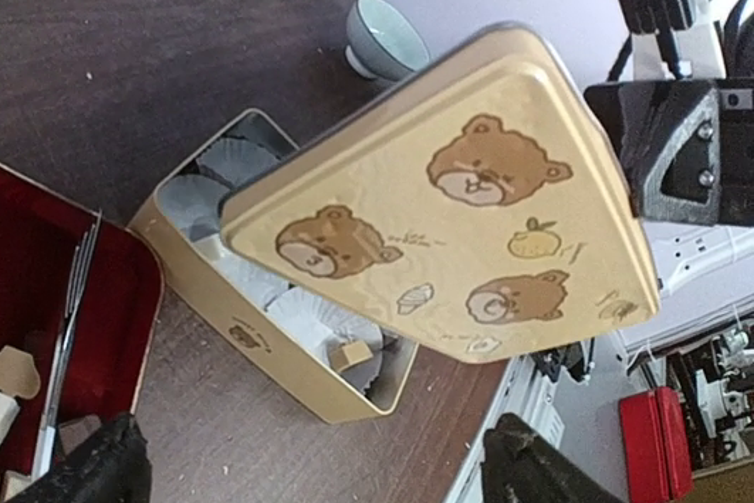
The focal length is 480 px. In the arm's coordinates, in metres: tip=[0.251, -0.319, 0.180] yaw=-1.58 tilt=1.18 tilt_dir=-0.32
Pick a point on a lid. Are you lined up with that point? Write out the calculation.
Lid: pixel (459, 213)
Going straight down, the gripper lands at: (115, 463)
Error right in the image ≈ 0.027 m
Error up in the image ≈ 0.057 m
Image right, in the arm's axes = (cos(yaw), sin(yaw)) = (cos(-1.58), sin(-1.58)) = (-0.009, -1.000)
Image up, in the arm's axes = (-sin(yaw), cos(yaw)) = (1.000, -0.009)
Move = error right × image right + error up × image up = 0.027 × (-0.009, -1.000) + 0.057 × (1.000, -0.009) = (0.057, -0.028) m
New position = tip + move = (0.251, -0.319) + (0.057, -0.028) = (0.308, -0.347) m
Length of the move = √(0.057² + (-0.028)²) = 0.064 m
Lined up (within 0.02 m)? 0.064 ≥ 0.02, so no
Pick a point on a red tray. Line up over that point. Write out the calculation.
Red tray: pixel (33, 228)
Going straight down, the gripper lands at: (115, 463)
Error right in the image ≈ -0.072 m
Error up in the image ≈ 0.110 m
Image right, in the arm's axes = (cos(yaw), sin(yaw)) = (cos(-1.58), sin(-1.58)) = (-0.009, -1.000)
Image up, in the arm's axes = (-sin(yaw), cos(yaw)) = (1.000, -0.009)
Move = error right × image right + error up × image up = -0.072 × (-0.009, -1.000) + 0.110 × (1.000, -0.009) = (0.111, 0.071) m
New position = tip + move = (0.251, -0.319) + (0.111, 0.071) = (0.362, -0.248) m
Length of the move = √(0.111² + 0.071²) = 0.132 m
Lined up to begin with (within 0.02 m)? 0.132 ≥ 0.02, so no
